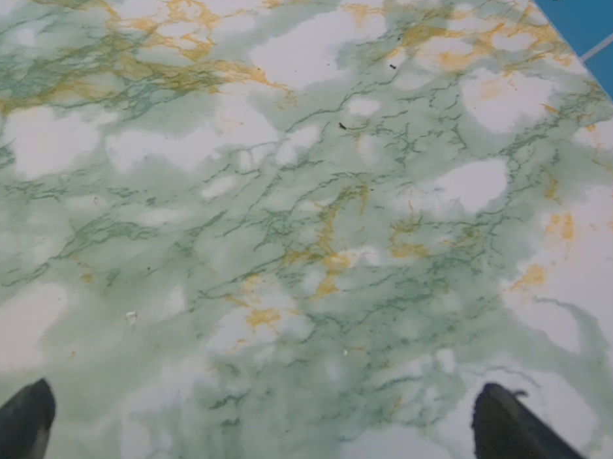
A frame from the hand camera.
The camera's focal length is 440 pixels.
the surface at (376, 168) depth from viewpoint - 0.219 metres
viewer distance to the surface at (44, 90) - 0.210 metres
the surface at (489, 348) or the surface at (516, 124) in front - The surface at (489, 348)
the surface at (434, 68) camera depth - 0.254 metres
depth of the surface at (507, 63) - 0.264 metres
